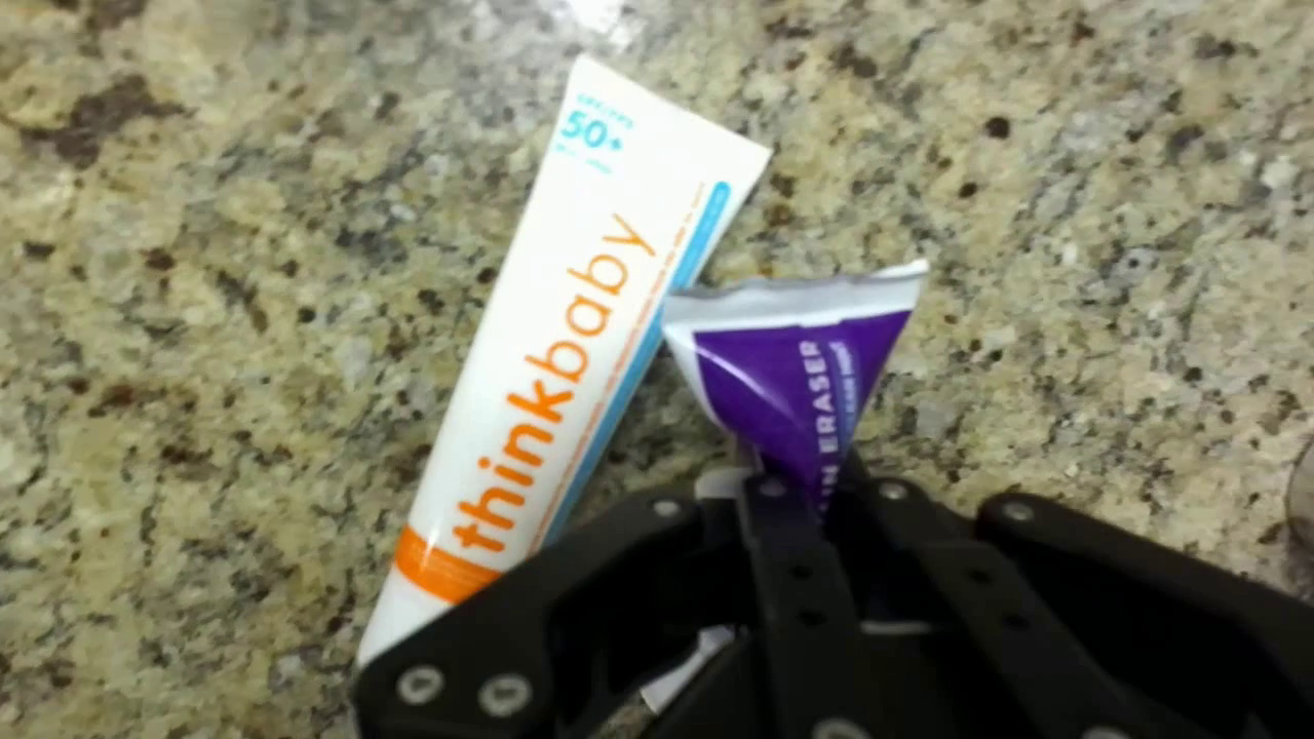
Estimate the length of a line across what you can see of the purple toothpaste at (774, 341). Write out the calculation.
Physical size ≈ 3.9 cm
Opposite edges: (674, 296), (875, 386)
Size in the image = √((875 − 674)² + (386 − 296)²) = 220 px
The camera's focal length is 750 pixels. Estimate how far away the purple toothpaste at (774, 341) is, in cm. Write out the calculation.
Depth = focal length × physical size ÷ size in the image = 750 × 3.9 ÷ 220 = 13.3 cm
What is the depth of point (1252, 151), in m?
0.20
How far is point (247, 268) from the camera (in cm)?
18.3
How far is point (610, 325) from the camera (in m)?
0.17
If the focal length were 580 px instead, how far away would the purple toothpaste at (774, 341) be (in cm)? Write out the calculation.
Depth = focal length × physical size ÷ size in the image = 580 × 3.9 ÷ 220 = 10.3 cm
